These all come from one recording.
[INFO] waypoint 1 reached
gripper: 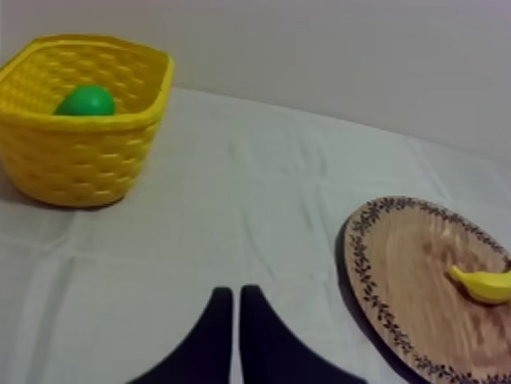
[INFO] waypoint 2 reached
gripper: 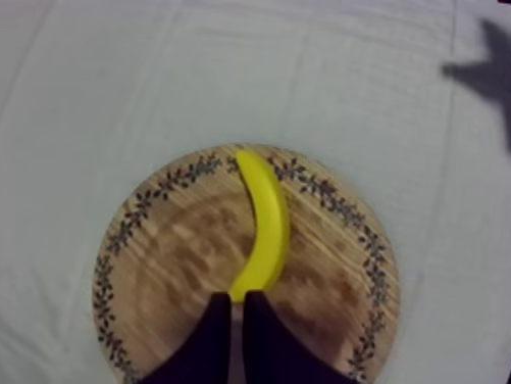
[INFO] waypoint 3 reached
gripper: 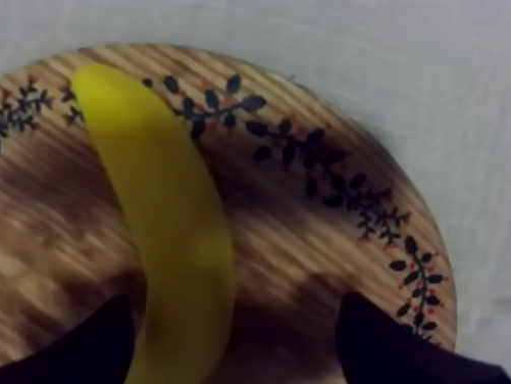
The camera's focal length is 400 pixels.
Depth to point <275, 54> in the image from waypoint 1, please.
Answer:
623mm
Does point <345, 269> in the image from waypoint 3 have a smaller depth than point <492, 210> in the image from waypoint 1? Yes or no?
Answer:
yes
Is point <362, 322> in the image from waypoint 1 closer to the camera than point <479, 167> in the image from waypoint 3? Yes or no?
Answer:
no
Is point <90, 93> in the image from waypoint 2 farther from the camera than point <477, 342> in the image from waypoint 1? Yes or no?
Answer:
yes
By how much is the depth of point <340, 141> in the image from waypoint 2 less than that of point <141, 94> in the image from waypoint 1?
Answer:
81mm
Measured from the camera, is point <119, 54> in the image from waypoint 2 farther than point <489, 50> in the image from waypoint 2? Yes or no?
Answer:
yes
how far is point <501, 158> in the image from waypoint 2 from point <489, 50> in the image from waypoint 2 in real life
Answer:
126mm
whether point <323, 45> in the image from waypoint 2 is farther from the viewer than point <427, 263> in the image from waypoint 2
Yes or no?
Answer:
yes
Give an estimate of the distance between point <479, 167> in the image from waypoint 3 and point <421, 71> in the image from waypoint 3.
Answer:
61mm
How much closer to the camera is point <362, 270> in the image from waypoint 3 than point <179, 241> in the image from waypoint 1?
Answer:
184mm
